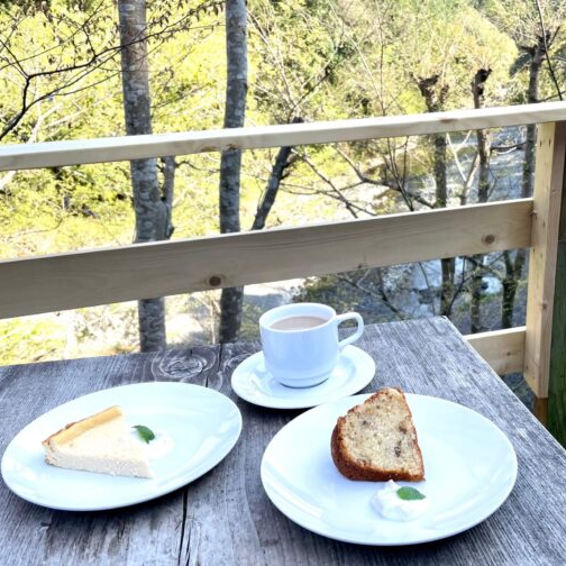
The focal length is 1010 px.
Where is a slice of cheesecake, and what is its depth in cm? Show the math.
Position in the image: (98, 446)
Opposite edges: (43, 441), (144, 453)
Apparent size = √((144 − 43)² + (453 − 441)²) = 102 px
Real size ≈ 8.7 cm
Distance from the camera = focal length × real size / apparent size = 1010 × 8.7 / 102 = 86.1 cm
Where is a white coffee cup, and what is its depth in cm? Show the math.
Position in the image: (303, 343)
Opposite edges: (264, 358), (363, 319)
Apparent size = √((363 − 264)² + (358 − 319)²) = 106 px
Real size ≈ 10.3 cm
Distance from the camera = focal length × real size / apparent size = 1010 × 10.3 / 106 = 98.1 cm
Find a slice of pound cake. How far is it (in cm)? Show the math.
Position in the image: (377, 440)
Opposite edges: (377, 481), (379, 391)
Apparent size = √((379 − 377)² + (481 − 391)²) = 90 px
Real size ≈ 7.5 cm
Distance from the camera = focal length × real size / apparent size = 1010 × 7.5 / 90 = 84.2 cm
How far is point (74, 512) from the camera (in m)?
0.817
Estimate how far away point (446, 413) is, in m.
0.894
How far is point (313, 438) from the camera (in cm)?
87.7
